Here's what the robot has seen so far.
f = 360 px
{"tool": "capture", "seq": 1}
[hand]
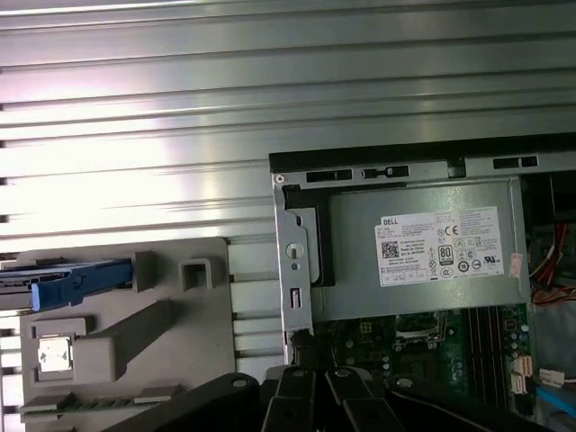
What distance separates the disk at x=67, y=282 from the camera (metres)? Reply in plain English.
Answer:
I'd say 0.230 m.
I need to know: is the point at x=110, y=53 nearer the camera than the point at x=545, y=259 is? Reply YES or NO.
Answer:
NO
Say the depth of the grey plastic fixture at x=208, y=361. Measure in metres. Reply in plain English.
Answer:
That's 0.361 m.
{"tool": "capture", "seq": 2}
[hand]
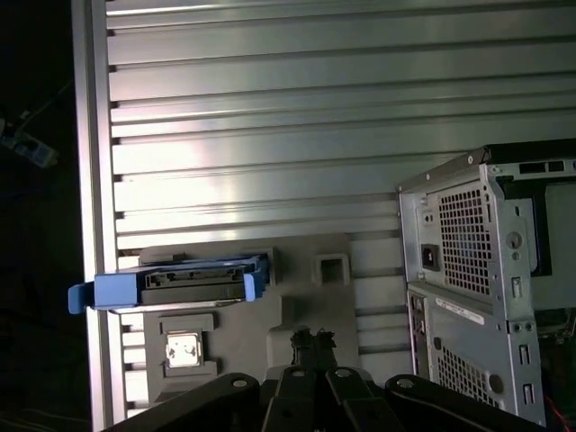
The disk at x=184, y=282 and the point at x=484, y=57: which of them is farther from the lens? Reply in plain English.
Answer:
The point at x=484, y=57, by depth.
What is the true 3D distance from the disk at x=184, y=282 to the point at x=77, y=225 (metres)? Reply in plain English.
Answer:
approx 1.150 m
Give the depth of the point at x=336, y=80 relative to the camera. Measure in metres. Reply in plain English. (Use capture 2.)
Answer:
0.379 m, roughly.
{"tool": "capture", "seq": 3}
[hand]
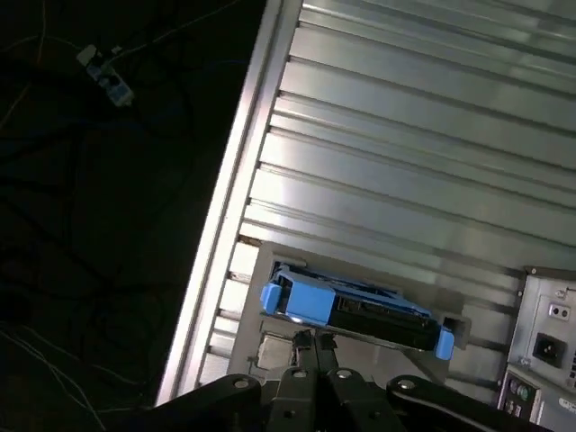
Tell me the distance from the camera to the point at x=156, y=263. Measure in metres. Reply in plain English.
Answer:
1.176 m or so.
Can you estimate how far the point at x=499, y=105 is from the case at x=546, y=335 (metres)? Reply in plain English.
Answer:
Looks like 0.236 m.
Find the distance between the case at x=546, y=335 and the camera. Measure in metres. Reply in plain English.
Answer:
The depth is 0.331 m.
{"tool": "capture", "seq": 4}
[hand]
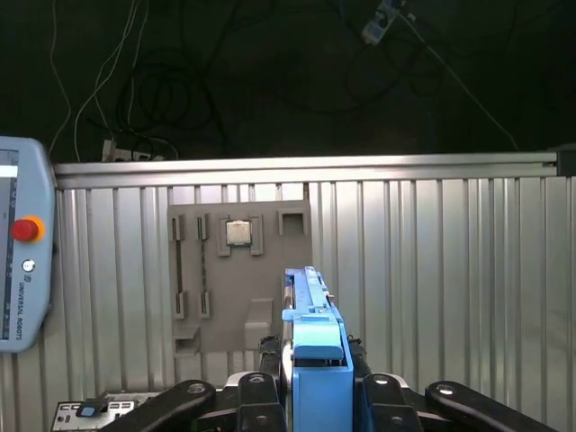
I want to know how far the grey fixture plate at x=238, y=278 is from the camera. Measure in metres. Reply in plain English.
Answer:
The camera is 0.513 m from the grey fixture plate at x=238, y=278.
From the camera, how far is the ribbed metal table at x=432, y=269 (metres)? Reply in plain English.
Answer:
Close to 0.527 m.
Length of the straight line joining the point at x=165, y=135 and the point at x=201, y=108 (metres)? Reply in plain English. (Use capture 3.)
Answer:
Estimated: 0.152 m.
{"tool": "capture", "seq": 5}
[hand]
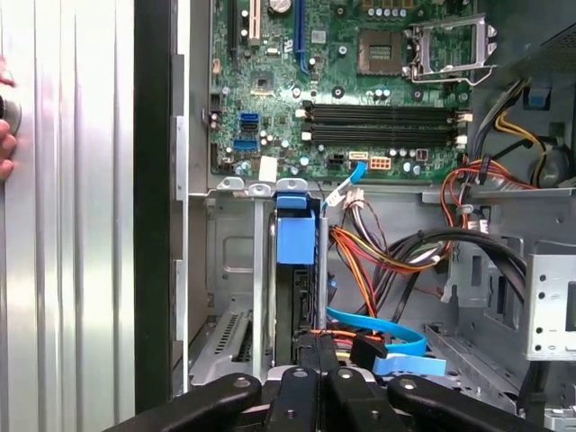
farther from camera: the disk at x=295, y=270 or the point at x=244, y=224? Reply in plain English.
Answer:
The point at x=244, y=224 is the farther one.
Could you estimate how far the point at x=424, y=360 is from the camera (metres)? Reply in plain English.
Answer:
It's roughly 0.163 m from the lens.
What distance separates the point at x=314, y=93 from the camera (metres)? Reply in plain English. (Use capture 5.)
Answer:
Its depth is about 0.330 m.
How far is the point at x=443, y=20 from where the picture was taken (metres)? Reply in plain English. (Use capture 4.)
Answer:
1.282 m.
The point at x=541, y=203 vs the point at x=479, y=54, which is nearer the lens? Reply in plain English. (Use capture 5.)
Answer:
The point at x=541, y=203, it seems.
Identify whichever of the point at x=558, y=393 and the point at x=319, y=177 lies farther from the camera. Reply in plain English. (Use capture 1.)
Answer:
The point at x=558, y=393.
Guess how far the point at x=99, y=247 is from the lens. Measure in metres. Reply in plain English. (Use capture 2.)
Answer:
Its depth is about 0.374 m.
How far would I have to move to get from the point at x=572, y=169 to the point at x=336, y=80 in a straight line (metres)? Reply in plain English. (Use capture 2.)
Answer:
Approximately 0.239 m.
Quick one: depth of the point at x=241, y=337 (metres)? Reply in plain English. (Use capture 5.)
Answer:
About 0.282 m.
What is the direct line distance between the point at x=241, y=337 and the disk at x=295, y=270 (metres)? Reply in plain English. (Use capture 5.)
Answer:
They're about 0.108 m apart.
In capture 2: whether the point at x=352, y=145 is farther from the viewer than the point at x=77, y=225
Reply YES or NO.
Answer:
NO
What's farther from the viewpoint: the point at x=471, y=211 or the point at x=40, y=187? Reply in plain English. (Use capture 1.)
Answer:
The point at x=40, y=187 is the farther one.
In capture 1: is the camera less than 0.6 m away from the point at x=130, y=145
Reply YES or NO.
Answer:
YES
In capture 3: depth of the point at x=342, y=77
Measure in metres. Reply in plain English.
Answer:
Roughly 0.377 m from the viewpoint.
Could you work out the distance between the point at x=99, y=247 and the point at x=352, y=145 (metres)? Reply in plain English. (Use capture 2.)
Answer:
About 0.288 m, straight-line.
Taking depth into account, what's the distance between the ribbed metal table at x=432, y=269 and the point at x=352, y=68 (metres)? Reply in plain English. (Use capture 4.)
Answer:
Best guess: 0.985 m.
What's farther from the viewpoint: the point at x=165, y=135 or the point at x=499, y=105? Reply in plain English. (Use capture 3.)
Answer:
The point at x=165, y=135 is the more distant one.
